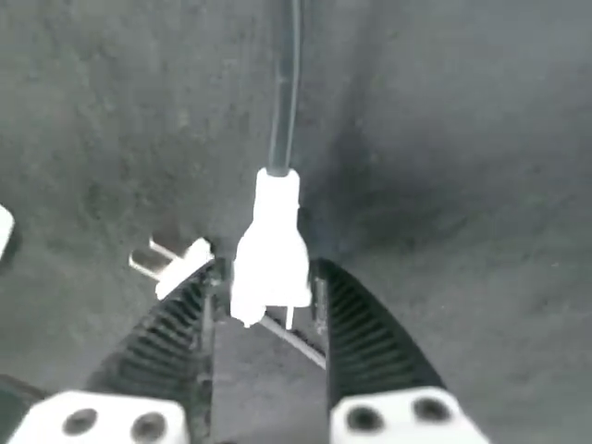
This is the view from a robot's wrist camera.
Between the spot at pixel [522, 251] and the white two-prong plug near [269, 254], the object deeper in the scene is the spot at pixel [522, 251].
Straight-line distance, the spot at pixel [221, 375] to the white two-prong plug near [269, 254]: 125 millimetres.
The scene depth at the spot at pixel [82, 233] is 160 millimetres.
Between the spot at pixel [82, 233] and the spot at pixel [253, 81], the distance is 94 millimetres.
The distance from the camera to the spot at pixel [105, 303] is 189 millimetres.
